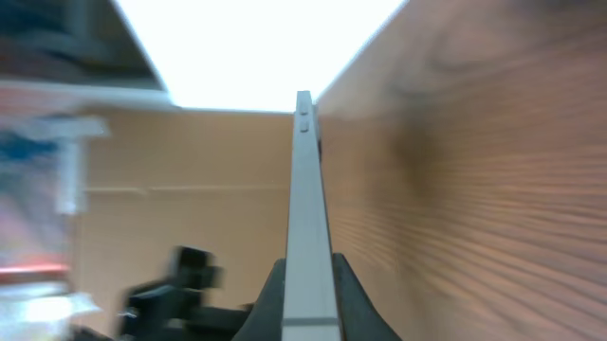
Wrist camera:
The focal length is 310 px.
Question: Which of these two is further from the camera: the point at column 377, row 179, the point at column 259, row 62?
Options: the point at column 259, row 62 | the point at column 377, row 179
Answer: the point at column 259, row 62

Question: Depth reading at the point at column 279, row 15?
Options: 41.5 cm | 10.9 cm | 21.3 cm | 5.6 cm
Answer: 41.5 cm

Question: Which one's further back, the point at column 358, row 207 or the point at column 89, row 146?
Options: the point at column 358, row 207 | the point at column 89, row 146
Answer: the point at column 89, row 146

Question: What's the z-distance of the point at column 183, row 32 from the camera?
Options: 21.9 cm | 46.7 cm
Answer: 46.7 cm

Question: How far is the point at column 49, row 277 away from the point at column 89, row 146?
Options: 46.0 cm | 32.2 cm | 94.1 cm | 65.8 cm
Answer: 32.2 cm

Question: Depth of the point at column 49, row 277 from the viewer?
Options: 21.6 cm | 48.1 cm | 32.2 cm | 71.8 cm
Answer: 71.8 cm

